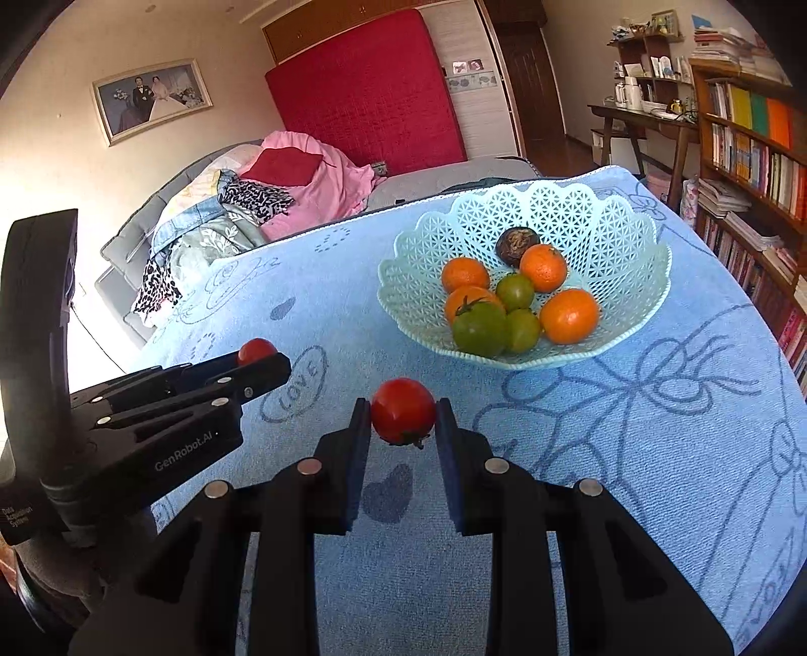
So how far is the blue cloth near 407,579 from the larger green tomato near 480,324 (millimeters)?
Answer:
About 147 mm.
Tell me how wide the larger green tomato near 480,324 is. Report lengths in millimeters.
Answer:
About 33 mm.
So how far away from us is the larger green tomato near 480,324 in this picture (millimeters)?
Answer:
About 173 mm.
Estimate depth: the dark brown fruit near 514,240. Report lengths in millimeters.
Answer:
About 251 mm.
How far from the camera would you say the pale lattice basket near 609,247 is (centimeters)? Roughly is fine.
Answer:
About 21 cm.
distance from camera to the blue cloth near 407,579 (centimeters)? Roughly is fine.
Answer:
About 12 cm.
